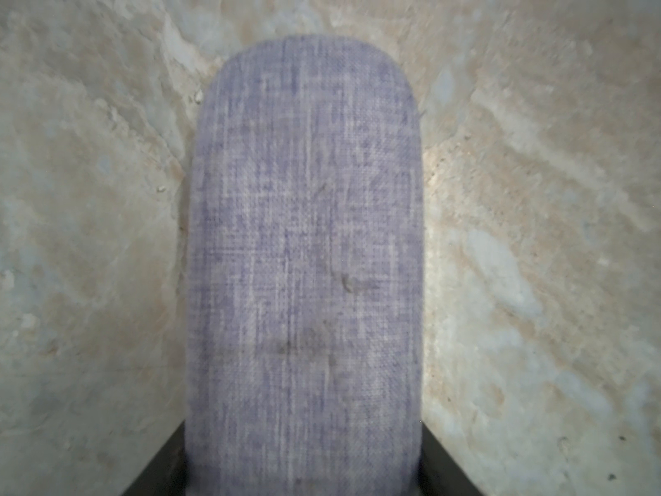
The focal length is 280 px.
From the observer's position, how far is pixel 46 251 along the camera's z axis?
0.296 feet

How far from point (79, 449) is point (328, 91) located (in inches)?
5.62

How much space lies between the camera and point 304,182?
0.072m

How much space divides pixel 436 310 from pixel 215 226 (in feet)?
0.266

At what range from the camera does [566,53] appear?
0.110m

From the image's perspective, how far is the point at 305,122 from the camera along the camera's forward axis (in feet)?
0.241

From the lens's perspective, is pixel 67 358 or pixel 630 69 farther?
pixel 630 69

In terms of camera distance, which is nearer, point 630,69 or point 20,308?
point 20,308

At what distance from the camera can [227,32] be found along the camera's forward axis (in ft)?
0.317

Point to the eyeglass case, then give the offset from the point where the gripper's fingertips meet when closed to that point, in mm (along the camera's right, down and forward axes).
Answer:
(305,257), offset (3, -50, -23)

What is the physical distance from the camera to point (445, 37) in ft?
0.344

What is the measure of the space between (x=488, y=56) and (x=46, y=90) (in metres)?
0.159

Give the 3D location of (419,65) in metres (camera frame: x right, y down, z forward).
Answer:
(0.031, -0.061, 0.104)

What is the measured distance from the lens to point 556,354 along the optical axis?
110 mm

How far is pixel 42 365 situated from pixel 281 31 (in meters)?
0.142

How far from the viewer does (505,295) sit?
108 mm

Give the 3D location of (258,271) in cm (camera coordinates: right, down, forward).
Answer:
(-1.9, 0.6, 7.0)

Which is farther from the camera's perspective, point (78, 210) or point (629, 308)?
point (629, 308)
